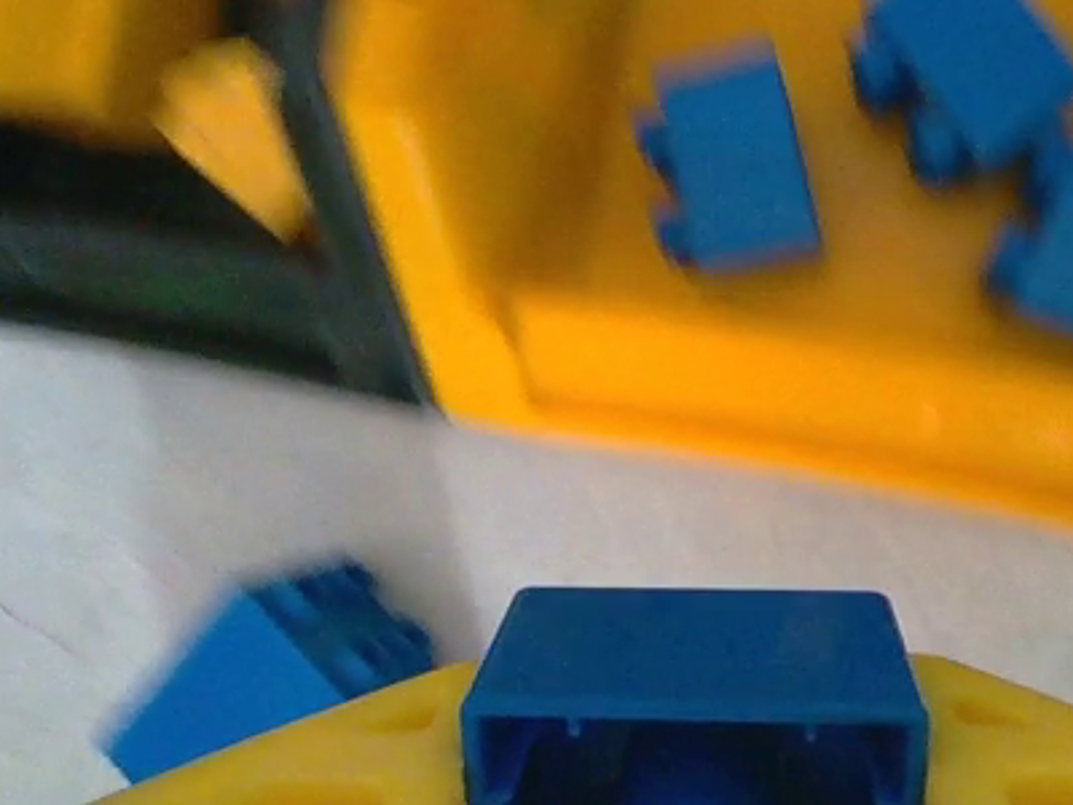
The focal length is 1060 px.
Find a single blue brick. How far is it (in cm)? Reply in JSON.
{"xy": [696, 760], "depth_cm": 7.5}
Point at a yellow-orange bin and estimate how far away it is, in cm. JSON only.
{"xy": [824, 390], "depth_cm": 14.5}
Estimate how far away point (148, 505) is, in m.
0.21
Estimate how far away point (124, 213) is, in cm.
21.5
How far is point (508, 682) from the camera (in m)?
0.07
